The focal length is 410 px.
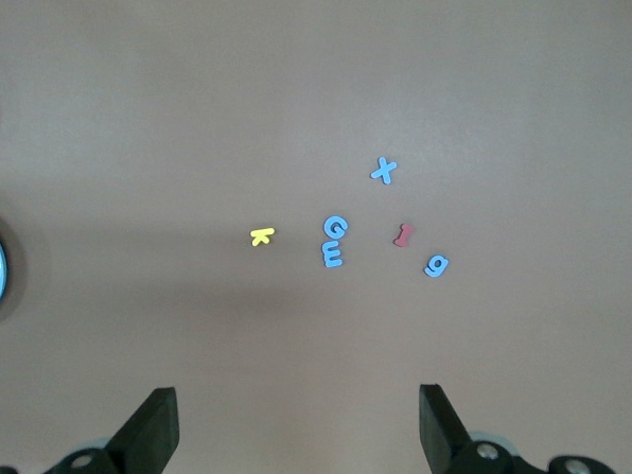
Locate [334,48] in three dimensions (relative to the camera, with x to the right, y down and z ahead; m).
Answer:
(0.025, -0.254, 0.553)

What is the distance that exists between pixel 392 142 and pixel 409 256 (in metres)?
0.161

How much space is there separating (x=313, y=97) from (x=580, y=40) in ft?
1.196

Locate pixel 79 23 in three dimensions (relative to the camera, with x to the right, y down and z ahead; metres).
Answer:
(-0.321, -0.289, 0.564)

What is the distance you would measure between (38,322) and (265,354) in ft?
1.137

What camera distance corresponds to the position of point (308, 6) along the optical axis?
1.796ft

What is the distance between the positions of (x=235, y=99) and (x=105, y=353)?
1.398ft

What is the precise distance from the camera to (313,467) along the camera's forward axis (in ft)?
2.085

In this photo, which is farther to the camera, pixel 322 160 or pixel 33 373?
pixel 33 373

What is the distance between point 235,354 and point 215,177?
0.263m

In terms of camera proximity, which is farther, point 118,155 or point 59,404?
point 59,404

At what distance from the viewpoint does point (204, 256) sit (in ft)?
1.963

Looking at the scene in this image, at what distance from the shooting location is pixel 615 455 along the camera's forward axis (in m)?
0.611

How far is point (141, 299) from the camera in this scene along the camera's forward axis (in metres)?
0.611

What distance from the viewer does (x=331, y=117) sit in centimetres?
56.5

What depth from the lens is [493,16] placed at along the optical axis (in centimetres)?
53.8

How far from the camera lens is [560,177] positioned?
1.840 ft

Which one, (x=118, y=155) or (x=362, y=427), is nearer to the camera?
(x=118, y=155)

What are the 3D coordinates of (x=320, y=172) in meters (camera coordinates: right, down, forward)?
(0.007, -0.090, 0.575)

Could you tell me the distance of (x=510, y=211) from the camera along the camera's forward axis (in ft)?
1.871

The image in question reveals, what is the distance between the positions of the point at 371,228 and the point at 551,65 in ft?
1.072
